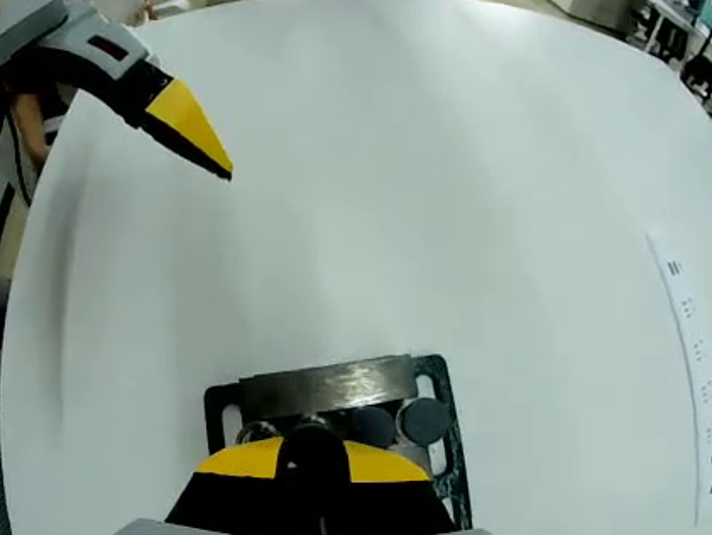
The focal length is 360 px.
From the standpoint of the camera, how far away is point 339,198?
0.249 meters

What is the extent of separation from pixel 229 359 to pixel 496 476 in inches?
7.00

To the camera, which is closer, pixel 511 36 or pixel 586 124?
pixel 586 124

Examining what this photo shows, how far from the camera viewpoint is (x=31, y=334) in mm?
181

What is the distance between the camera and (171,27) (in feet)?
1.183

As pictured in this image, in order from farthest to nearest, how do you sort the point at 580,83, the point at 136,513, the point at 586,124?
the point at 580,83 → the point at 586,124 → the point at 136,513

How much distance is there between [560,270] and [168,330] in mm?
279

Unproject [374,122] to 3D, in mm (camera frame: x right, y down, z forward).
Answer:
(18, -122, 286)

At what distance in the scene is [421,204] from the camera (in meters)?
0.254

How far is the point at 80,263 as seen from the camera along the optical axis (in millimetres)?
209

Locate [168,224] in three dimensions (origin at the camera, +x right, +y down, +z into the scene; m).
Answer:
(-0.133, -0.031, 0.230)

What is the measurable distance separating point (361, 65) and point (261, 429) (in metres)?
0.335

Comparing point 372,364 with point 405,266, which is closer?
point 372,364

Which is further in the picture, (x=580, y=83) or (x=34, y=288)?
(x=580, y=83)

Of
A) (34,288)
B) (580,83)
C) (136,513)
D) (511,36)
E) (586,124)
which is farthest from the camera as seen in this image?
(511,36)

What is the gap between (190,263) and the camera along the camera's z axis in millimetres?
219

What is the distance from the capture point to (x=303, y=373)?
0.155 m

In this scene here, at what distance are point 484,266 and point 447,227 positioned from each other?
3.8cm

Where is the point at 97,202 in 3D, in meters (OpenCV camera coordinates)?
(-0.208, -0.055, 0.233)

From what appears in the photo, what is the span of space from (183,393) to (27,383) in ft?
0.437

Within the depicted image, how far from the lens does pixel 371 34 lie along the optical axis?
1.171 ft

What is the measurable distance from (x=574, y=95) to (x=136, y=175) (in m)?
0.491

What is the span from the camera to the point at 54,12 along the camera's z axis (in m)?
0.089
